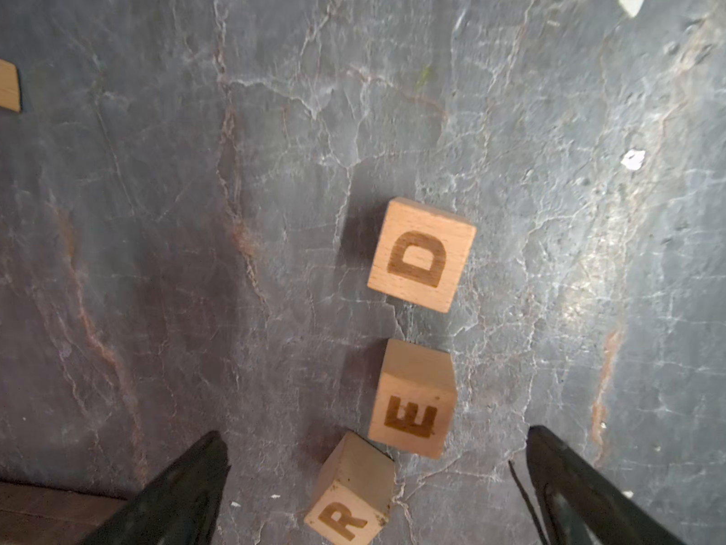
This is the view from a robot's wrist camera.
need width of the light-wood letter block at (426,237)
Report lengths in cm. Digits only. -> 3.0
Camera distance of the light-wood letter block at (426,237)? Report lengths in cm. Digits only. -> 10.2
